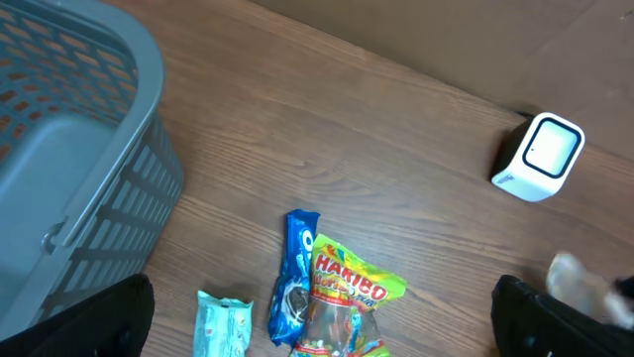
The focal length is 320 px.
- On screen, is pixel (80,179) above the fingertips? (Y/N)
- Y
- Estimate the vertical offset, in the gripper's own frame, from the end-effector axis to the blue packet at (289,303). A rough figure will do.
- down by 27cm
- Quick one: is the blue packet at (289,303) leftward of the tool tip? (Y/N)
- Y
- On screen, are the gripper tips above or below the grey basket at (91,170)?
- below
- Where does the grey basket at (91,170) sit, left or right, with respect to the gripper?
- left
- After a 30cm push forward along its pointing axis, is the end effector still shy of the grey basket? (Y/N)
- N
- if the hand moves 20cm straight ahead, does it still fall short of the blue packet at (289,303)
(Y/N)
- Y
